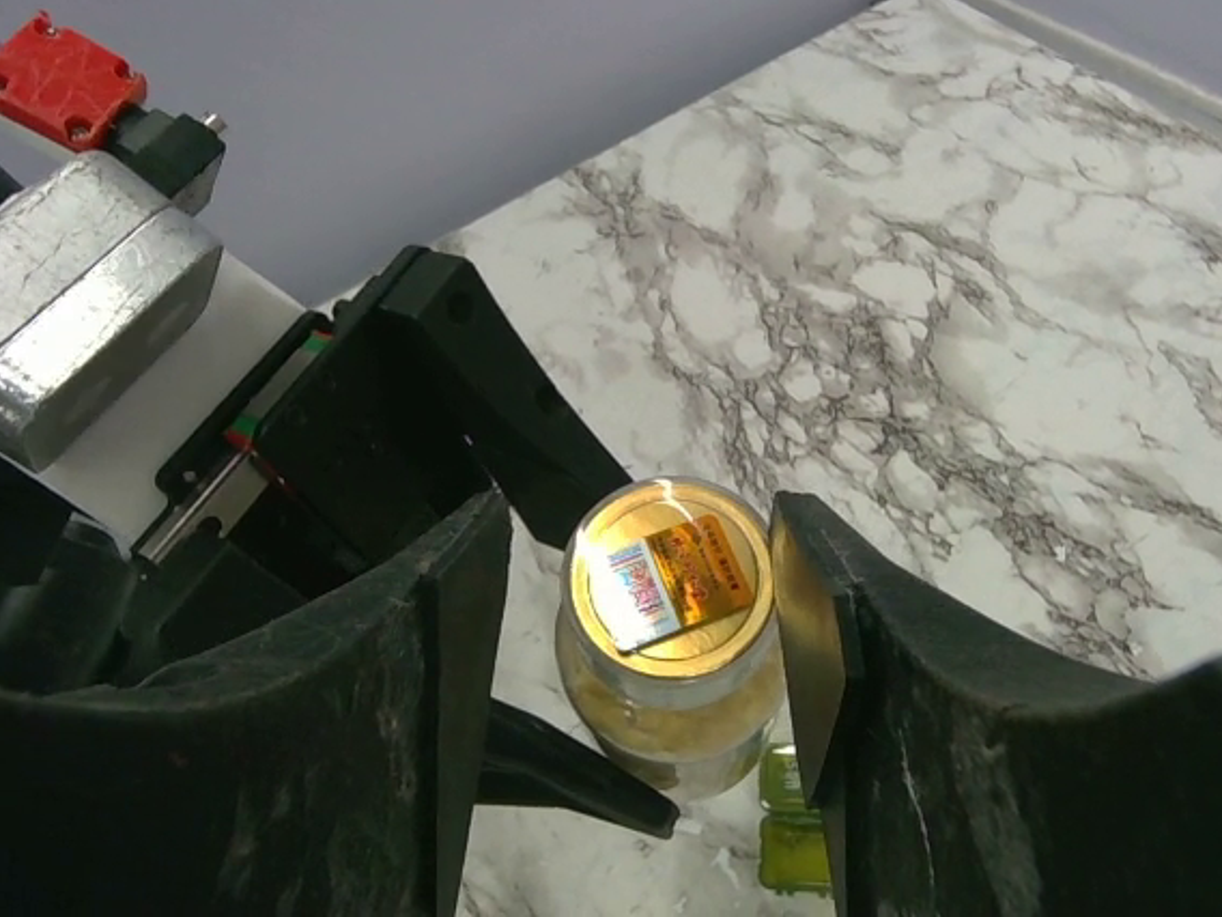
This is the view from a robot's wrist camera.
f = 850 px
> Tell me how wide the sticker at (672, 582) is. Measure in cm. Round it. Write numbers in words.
two centimetres
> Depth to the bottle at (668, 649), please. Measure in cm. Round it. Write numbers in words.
fourteen centimetres
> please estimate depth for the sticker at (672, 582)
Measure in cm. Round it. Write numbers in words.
fifteen centimetres
